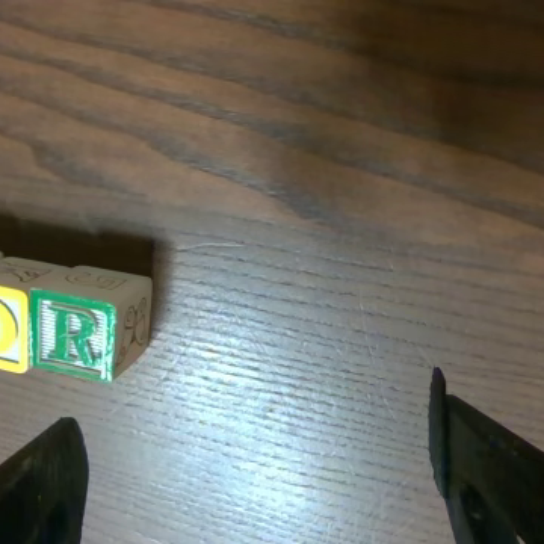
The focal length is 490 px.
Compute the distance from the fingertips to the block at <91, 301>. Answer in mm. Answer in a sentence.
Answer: The distance separating the block at <91, 301> from the fingertips is 77 mm.
